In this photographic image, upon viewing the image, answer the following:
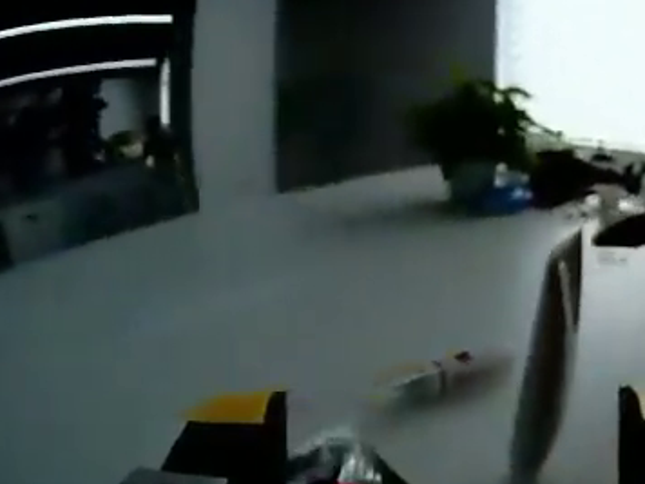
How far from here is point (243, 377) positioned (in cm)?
38.3

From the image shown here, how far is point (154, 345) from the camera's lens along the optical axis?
451 mm

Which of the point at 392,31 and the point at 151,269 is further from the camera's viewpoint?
the point at 392,31

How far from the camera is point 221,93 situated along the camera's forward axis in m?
2.550

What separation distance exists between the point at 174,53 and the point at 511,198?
8.857ft

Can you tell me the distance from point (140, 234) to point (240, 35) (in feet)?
6.913

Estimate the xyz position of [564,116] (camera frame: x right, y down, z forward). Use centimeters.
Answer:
(135.0, -73.5, 180.1)

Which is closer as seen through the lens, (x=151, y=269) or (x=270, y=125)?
(x=151, y=269)

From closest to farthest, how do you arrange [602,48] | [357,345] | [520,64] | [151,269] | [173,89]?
[357,345] < [151,269] < [602,48] < [520,64] < [173,89]

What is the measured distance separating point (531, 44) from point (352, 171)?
1.635 m

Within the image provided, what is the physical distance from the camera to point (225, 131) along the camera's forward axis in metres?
2.658

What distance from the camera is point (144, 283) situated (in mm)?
639

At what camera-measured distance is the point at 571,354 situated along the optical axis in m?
0.177

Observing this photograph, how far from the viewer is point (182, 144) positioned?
2.677 meters

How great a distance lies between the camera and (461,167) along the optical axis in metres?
0.910

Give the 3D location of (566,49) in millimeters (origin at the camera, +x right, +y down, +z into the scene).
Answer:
(1323, -1130, 1676)

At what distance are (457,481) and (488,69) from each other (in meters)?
2.314

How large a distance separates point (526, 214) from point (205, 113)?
2.291 m

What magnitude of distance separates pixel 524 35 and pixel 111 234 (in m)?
2.339

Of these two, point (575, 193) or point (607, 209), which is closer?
point (607, 209)

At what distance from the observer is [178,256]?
0.762 m

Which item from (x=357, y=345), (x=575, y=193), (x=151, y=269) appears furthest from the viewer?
(x=575, y=193)

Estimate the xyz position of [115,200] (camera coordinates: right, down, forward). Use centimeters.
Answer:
(-65.7, -11.5, 106.1)
